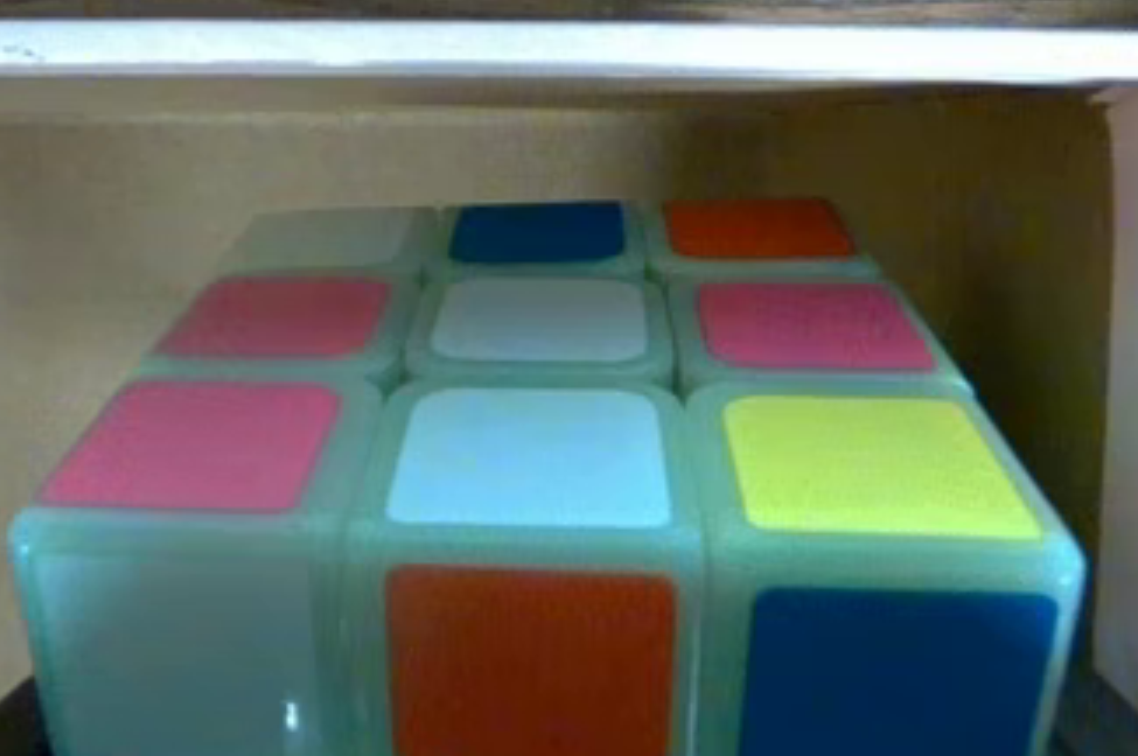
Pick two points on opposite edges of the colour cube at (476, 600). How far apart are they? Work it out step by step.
Actual span ≈ 1.9 cm
Endpoints: (351, 598), (697, 605)
Span in the image = √((697 − 351)² + (605 − 598)²) = 346 px
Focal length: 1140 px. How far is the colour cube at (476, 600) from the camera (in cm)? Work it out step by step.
Depth = focal length × actual span / span in the image = 1140 × 1.9 / 346 = 6.3 cm
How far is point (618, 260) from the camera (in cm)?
9.7
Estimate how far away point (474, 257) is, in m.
0.098
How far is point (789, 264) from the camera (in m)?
0.095
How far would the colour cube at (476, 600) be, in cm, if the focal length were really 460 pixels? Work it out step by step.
Depth = focal length × actual span / span in the image = 460 × 1.9 / 346 = 2.5 cm
